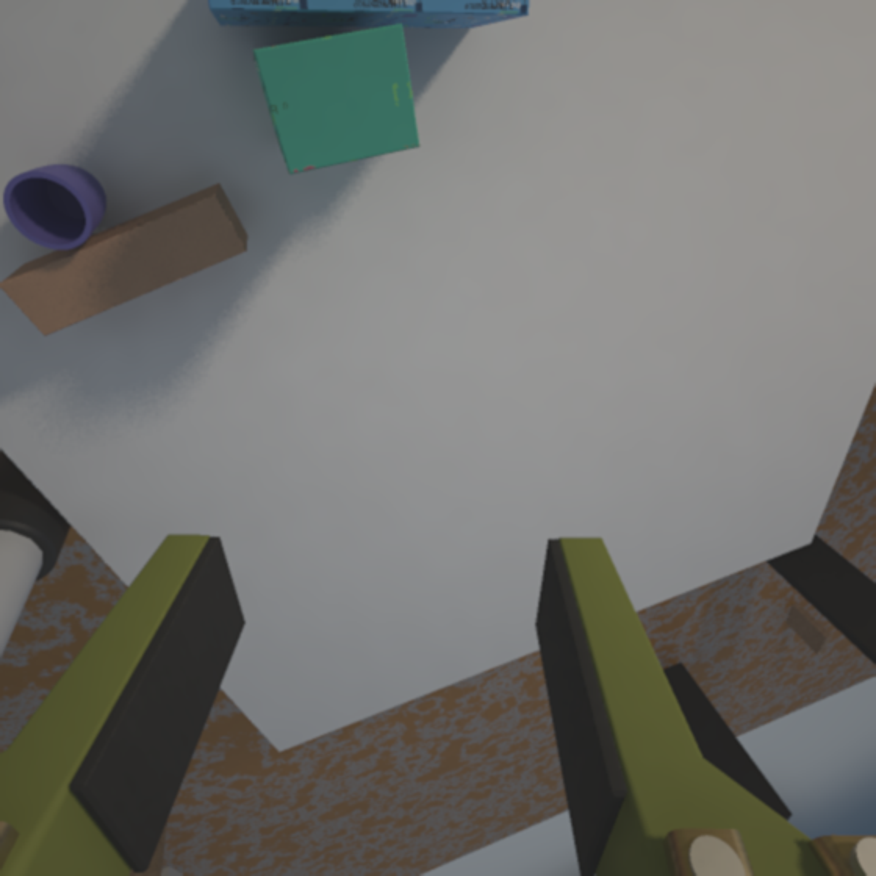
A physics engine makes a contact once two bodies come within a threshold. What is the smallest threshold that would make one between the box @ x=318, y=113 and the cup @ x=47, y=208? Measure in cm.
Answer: Around 12.5 centimeters.
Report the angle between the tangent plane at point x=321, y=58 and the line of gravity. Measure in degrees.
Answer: Around 90°.
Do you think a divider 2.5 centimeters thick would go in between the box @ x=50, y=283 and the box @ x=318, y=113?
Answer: Yes.
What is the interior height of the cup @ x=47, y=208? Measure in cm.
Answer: Around 5.8 centimeters.
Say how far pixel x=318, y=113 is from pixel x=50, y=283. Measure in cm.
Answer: Around 22.8 centimeters.
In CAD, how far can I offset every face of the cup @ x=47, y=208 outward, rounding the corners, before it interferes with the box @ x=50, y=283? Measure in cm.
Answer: Around 0.4 centimeters.
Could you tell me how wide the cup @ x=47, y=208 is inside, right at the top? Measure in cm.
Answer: Around 3.9 centimeters.
